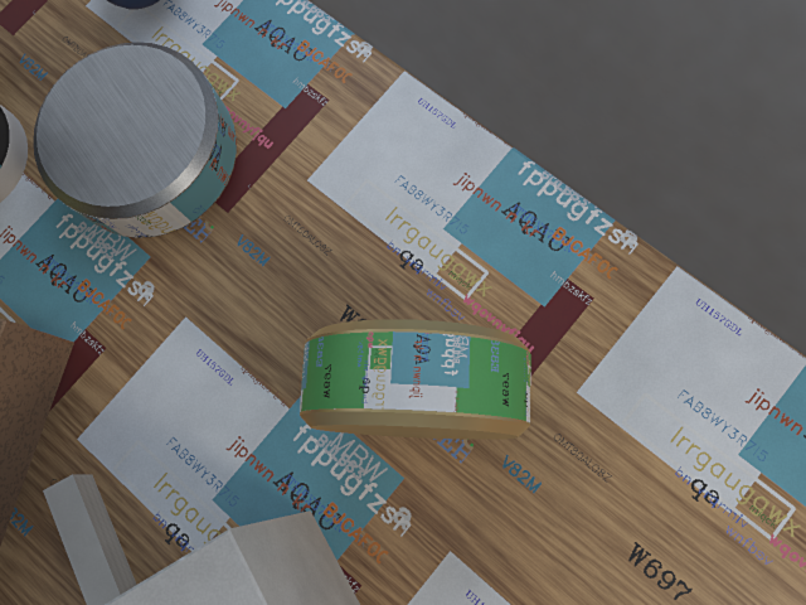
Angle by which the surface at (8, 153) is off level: 89°
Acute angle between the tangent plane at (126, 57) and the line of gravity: 90°
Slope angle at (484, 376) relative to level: 38°
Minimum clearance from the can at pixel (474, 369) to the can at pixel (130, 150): 9 centimeters
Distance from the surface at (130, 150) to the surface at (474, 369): 18 centimeters
